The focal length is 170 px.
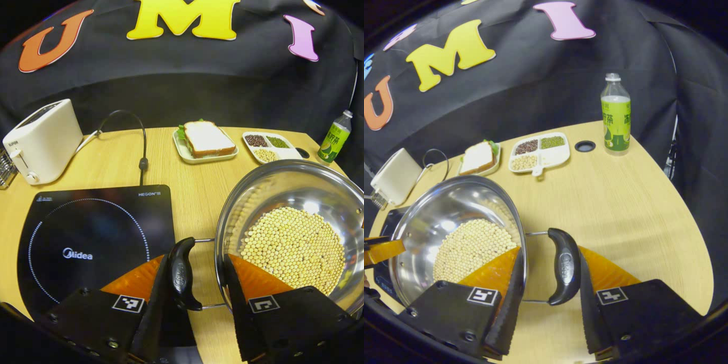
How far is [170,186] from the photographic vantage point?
0.309 m

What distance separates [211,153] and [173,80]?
1.016 ft

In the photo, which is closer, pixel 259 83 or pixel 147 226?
pixel 147 226

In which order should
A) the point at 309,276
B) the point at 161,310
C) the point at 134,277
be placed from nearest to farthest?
the point at 161,310 → the point at 134,277 → the point at 309,276

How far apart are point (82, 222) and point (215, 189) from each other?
0.228 m

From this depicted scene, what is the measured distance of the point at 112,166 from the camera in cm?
36.0

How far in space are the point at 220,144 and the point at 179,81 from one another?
0.283 m

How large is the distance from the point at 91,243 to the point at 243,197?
0.195m

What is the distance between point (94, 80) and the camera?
15.01 inches

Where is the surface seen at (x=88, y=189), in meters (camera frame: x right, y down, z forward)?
(-0.152, 0.014, 0.245)

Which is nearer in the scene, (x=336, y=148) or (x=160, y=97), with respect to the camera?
(x=336, y=148)

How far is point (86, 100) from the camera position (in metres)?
0.421

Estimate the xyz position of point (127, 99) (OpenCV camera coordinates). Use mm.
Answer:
(-178, -289, 456)

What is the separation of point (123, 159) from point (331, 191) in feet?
1.366

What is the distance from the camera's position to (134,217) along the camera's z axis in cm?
21.2

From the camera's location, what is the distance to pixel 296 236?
0.614 ft

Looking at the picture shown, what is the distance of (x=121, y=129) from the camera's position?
51.7cm

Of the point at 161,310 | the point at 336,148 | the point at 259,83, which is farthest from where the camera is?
the point at 259,83

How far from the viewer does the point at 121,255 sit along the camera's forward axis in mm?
173

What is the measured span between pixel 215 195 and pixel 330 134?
1.229 ft

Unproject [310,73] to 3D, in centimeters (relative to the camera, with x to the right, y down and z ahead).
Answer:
(48.3, -49.8, 38.1)

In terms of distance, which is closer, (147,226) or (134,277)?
(134,277)

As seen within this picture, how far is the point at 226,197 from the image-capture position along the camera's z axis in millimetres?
288
